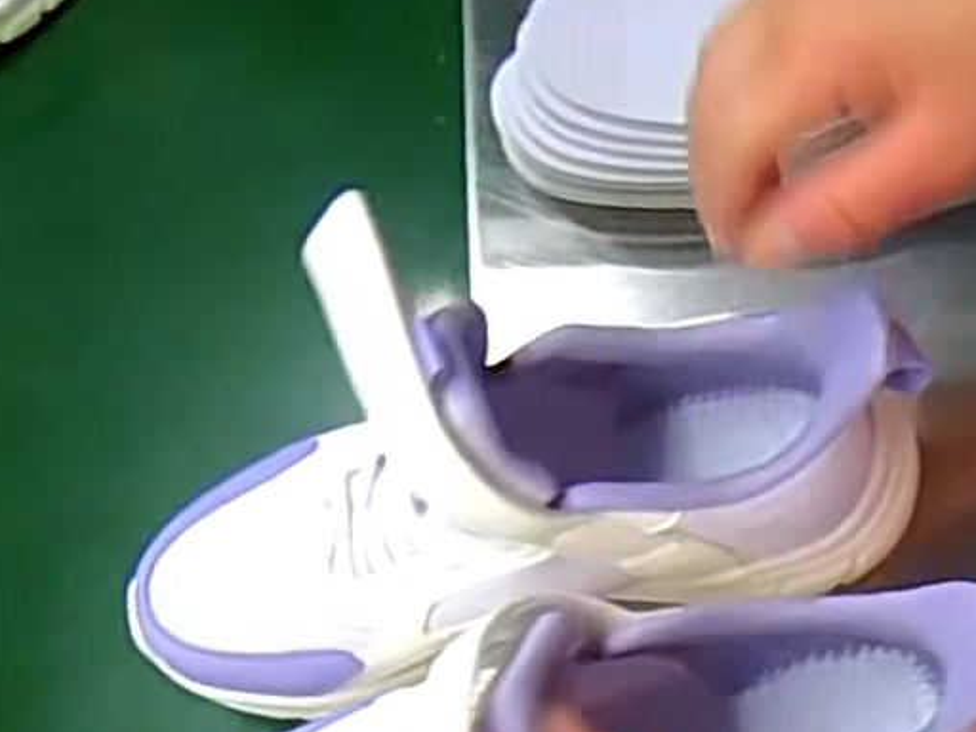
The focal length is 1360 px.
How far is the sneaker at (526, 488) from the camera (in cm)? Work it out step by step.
Edge pixels: (156, 533), (906, 533)
True size across the view ≈ 21.3 cm
Size in pixels = 906 - 156 = 750 px
Distance = focal length × true size / size in pixels = 1360 × 21.3 / 750 = 38.6 cm
